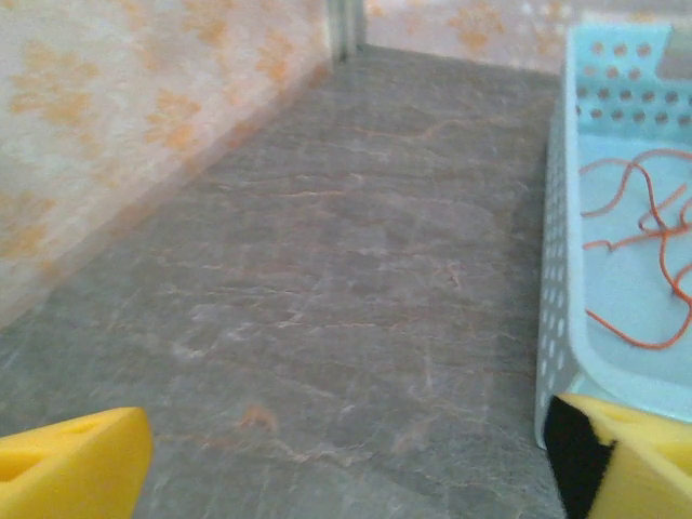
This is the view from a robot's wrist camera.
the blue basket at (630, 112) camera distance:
320 millimetres.
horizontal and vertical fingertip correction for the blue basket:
Right 215 millimetres; up 34 millimetres.
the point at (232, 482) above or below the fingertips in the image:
Below.
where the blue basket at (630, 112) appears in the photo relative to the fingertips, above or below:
Above.
